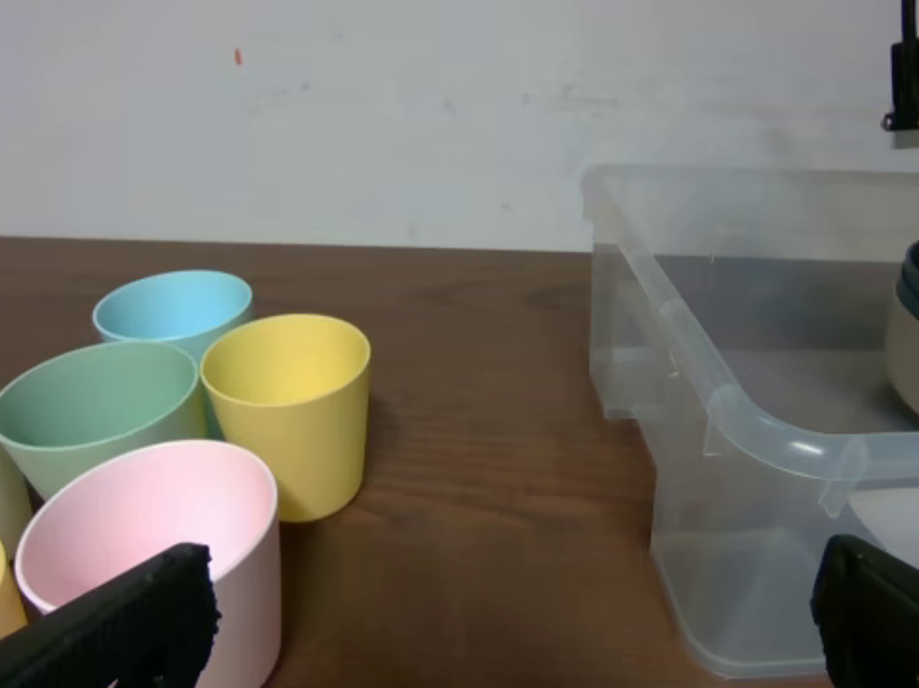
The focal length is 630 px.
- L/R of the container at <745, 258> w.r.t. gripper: Right.
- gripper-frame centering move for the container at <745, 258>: Right: 159 mm / down: 55 mm.
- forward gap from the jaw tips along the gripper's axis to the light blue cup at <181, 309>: 262 mm.
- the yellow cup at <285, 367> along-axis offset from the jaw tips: 223 mm.
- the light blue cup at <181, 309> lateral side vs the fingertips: Left.
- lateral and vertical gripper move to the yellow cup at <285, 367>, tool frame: Left: 114 mm / down: 82 mm.
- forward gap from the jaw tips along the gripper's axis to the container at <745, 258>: 326 mm.
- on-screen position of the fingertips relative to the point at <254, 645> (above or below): Above.
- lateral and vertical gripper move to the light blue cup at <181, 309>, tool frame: Left: 184 mm / down: 65 mm.
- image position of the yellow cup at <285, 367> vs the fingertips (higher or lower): Higher.
